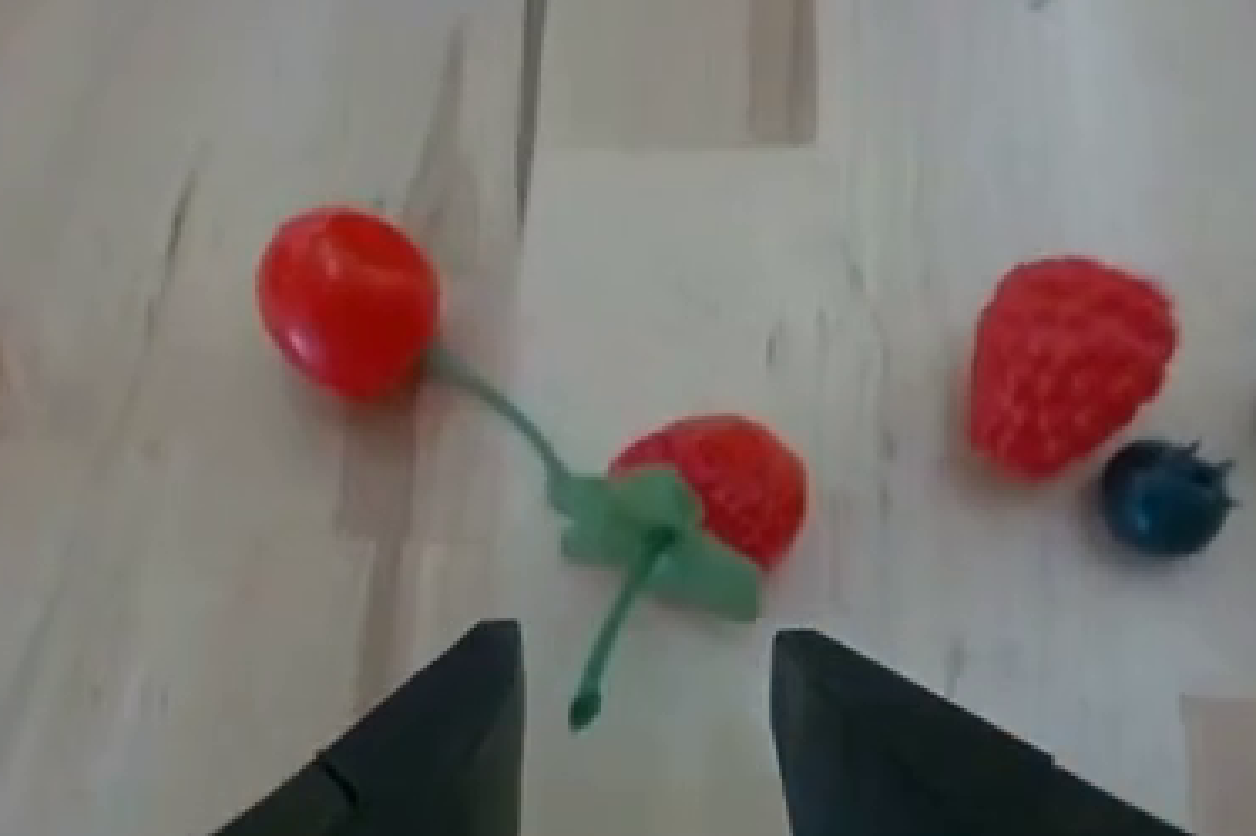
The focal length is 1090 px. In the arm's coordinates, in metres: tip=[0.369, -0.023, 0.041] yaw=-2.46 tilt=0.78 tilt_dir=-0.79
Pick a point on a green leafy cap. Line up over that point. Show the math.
Green leafy cap: at (716, 572)
Going straight down, the gripper lands at: (655, 731)
Gap right in the image ≈ 0.008 m
Gap up in the image ≈ 0.016 m
Image right, in the arm's axes = (cos(yaw), sin(yaw)) = (cos(-2.46), sin(-2.46)) = (-0.777, -0.630)
Image up, in the arm's axes = (-sin(yaw), cos(yaw)) = (0.630, -0.777)
Move = gap right * image right + gap up * image up = 0.008 * (-0.777, -0.630) + 0.016 * (0.630, -0.777) = (0.004, -0.017) m
Goal = tip + move = (0.369, -0.023) + (0.004, -0.017) = (0.373, -0.040) m
Distance to move = sqrt(0.004^2 + (-0.017)^2) = 0.017 m
Lined up before moving (within 0.02 m)? 0.017 < 0.02, so yes
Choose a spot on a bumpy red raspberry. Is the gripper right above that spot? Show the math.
Bumpy red raspberry: at (1069, 367)
Going straight down, the gripper lands at: (655, 731)
Gap right in the image ≈ 0.052 m
Gap up in the image ≈ 0.039 m
Image right, in the arm's axes = (cos(yaw), sin(yaw)) = (cos(-2.46), sin(-2.46)) = (-0.777, -0.630)
Image up, in the arm's axes = (-sin(yaw), cos(yaw)) = (0.630, -0.777)
Move = gap right * image right + gap up * image up = 0.052 * (-0.777, -0.630) + 0.039 * (0.630, -0.777) = (-0.016, -0.063) m
Goal = tip + move = (0.369, -0.023) + (-0.016, -0.063) = (0.353, -0.086) m
Distance to move = sqrt((-0.016)^2 + (-0.063)^2) = 0.065 m
Lined up (within 0.02 m)? 0.065 >= 0.02, so no
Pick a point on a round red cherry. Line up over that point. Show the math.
Round red cherry: at (347, 307)
Going straight down, the gripper lands at: (655, 731)
Gap right in the image ≈ -0.037 m
Gap up in the image ≈ 0.052 m
Image right, in the arm's axes = (cos(yaw), sin(yaw)) = (cos(-2.46), sin(-2.46)) = (-0.777, -0.630)
Image up, in the arm's axes = (-sin(yaw), cos(yaw)) = (0.630, -0.777)
Move = gap right * image right + gap up * image up = -0.037 * (-0.777, -0.630) + 0.052 * (0.630, -0.777) = (0.062, -0.017) m
Goal = tip + move = (0.369, -0.023) + (0.062, -0.017) = (0.431, -0.040) m
Distance to move = sqrt(0.062^2 + (-0.017)^2) = 0.064 m
Lined up before moving (within 0.02 m)? 0.064 >= 0.02, so no
